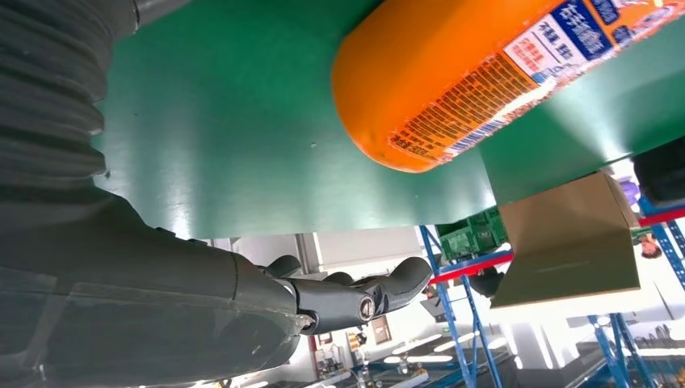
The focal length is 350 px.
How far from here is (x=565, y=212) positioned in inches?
26.52

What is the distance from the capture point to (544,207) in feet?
2.292

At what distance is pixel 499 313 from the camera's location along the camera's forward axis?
0.569m

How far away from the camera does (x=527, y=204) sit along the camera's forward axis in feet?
2.366

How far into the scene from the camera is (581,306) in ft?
1.650

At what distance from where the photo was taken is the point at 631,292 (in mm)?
462

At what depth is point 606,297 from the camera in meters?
0.478

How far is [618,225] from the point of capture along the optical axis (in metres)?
0.620

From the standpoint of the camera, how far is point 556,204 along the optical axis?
26.92 inches
